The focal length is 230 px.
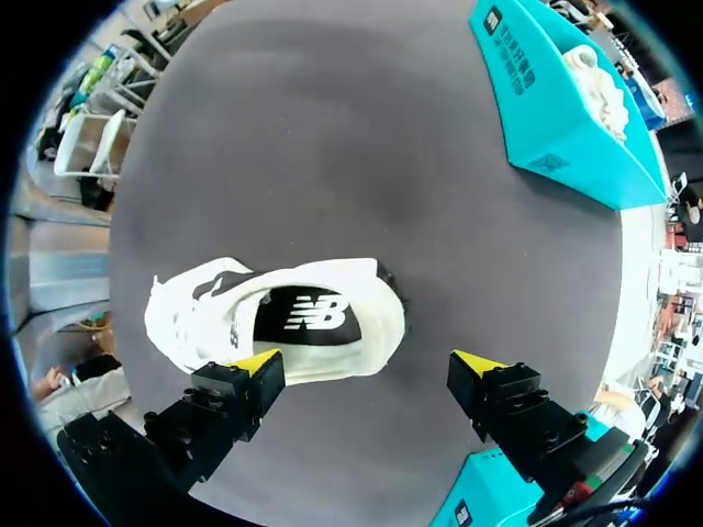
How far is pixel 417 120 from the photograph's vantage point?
0.725ft

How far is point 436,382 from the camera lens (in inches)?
9.20

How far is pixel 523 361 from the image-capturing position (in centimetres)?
23.6

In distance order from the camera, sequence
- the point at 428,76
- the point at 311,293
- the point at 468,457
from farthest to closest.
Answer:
the point at 468,457 > the point at 428,76 > the point at 311,293

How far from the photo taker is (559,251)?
232 millimetres

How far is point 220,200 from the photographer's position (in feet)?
0.72

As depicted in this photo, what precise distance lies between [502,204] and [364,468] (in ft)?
1.28

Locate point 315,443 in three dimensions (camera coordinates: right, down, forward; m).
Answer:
(-0.067, 0.225, 0.234)

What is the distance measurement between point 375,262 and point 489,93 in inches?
11.47

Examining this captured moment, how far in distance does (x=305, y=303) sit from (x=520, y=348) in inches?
10.21

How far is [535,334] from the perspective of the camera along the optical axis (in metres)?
0.23

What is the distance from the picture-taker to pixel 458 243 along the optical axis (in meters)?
0.23

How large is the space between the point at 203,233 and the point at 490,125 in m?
0.38

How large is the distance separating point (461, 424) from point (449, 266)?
212 mm

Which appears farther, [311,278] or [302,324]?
[302,324]

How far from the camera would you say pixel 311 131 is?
0.719 feet

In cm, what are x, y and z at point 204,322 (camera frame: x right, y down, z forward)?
(-11.7, 3.8, 13.5)

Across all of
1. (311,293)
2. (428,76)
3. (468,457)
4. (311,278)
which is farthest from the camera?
(468,457)

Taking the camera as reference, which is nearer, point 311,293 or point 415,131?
point 311,293

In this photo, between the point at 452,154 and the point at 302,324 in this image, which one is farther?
the point at 452,154

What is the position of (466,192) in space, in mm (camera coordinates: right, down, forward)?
(108, -84, 226)

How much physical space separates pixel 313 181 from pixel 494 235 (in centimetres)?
20.4

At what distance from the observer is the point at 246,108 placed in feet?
0.70
